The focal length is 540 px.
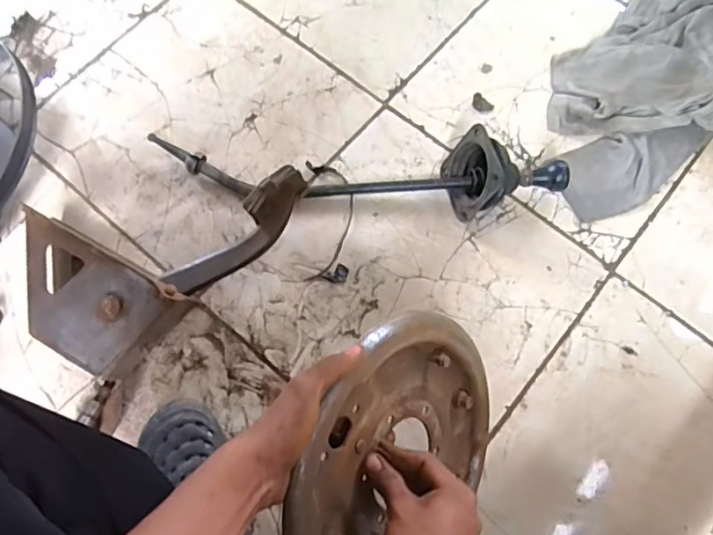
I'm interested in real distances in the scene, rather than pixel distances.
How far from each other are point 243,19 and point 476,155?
0.420 meters

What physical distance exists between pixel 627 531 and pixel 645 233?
382mm

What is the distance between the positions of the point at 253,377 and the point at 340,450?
24.5 cm

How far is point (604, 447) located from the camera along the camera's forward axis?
671mm

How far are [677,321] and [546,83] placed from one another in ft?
1.250

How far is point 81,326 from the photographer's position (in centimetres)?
63.1

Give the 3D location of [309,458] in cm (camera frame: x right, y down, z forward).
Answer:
(-3.9, 15.7, 43.9)

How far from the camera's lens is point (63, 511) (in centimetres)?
37.1

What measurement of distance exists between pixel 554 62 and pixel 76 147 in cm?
71.8

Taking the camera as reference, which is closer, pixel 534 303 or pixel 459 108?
pixel 534 303

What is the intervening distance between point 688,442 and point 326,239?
522mm

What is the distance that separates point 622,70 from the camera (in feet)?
2.508

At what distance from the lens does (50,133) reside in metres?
0.786

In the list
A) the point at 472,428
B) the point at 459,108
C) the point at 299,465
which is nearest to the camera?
the point at 299,465

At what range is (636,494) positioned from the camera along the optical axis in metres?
0.657

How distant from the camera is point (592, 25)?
0.827 m

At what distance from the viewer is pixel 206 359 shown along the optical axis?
2.276ft

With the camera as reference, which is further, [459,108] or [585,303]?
[459,108]

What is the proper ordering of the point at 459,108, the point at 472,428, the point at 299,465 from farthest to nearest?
the point at 459,108 → the point at 472,428 → the point at 299,465

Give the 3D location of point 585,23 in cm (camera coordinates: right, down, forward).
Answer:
(35.0, -37.3, 82.9)

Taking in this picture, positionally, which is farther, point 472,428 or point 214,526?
point 472,428

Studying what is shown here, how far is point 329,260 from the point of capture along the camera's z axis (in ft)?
2.405

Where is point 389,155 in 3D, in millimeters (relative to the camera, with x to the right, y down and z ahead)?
(48, -162, 777)
